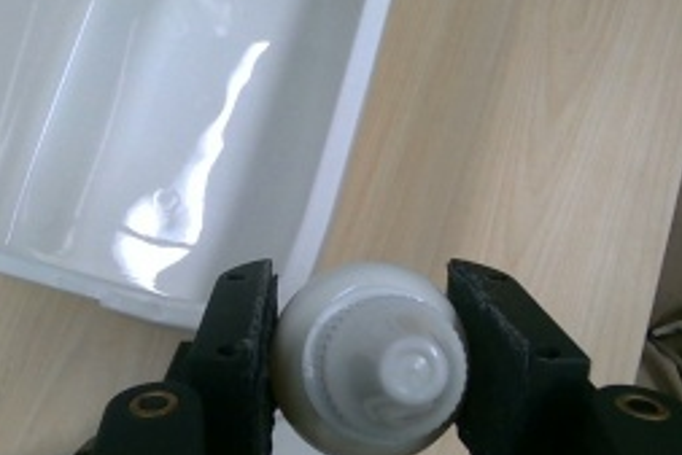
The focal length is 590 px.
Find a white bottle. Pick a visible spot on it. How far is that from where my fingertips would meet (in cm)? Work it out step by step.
Where the fingertips would meet: pixel (360, 308), depth: about 11.4 cm
White bottle: pixel (367, 359), depth: about 8.1 cm
Ahead = object depth - fingertip depth = 8.1 - 11.4 = -3.3 cm
Right of the fingertips: about -0.2 cm
Down from the fingertips: about 0.5 cm
Total distance = sqrt(ahead^2 + right^2 + down^2) = sqrt((-3.3)^2 + (-0.2)^2 + 0.5^2) = 3.3 cm
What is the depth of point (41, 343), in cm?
28.7
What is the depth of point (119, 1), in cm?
32.0
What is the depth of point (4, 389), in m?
0.28
